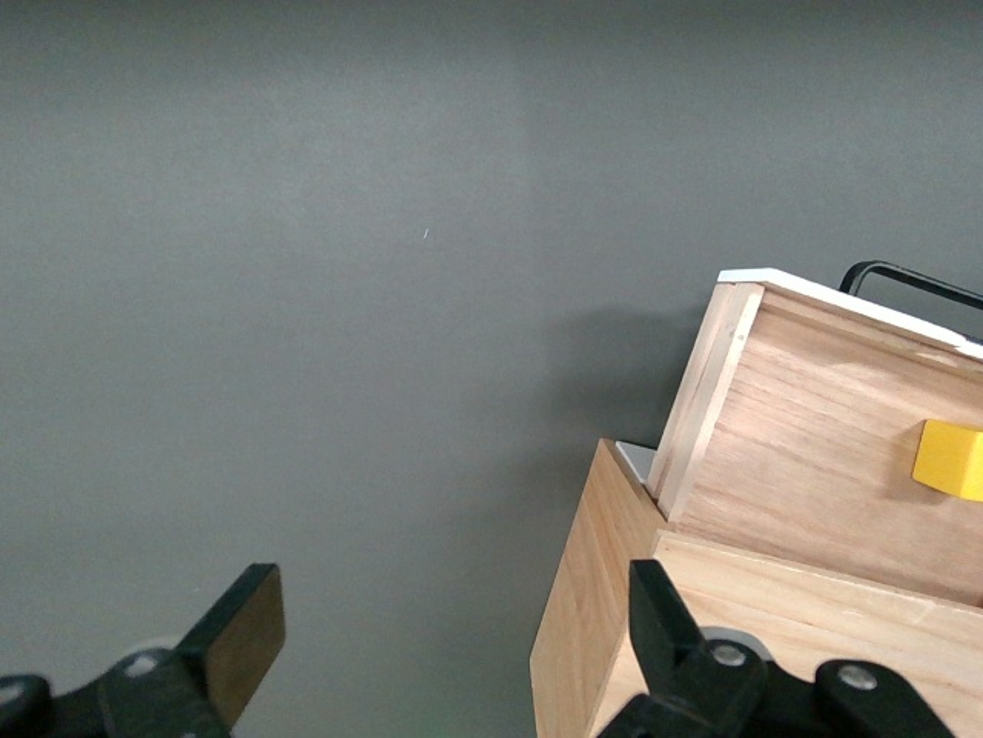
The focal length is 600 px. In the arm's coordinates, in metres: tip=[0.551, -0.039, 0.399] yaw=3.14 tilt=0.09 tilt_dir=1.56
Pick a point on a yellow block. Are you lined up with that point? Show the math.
Yellow block: pixel (949, 449)
Where the gripper would land: (485, 365)
Offset right in the picture ≈ 0.349 m
Offset up in the picture ≈ -0.048 m
Picture right, in the arm's axes = (cos(yaw), sin(yaw)) = (cos(3.14), sin(3.14)) = (-1.000, 0.002)
Picture up, in the arm's axes = (-sin(yaw), cos(yaw)) = (-0.002, -1.000)
Move = offset right × picture right + offset up × picture up = 0.349 × (-1.000, 0.002) + (-0.048) × (-0.002, -1.000) = (-0.349, 0.049) m
Goal = tip + move = (0.551, -0.039) + (-0.349, 0.049) = (0.202, 0.010) m
Length of the move = √((-0.349)² + 0.049²) = 0.352 m
Lined up (within 0.02 m)? 0.352 ≥ 0.02, so no
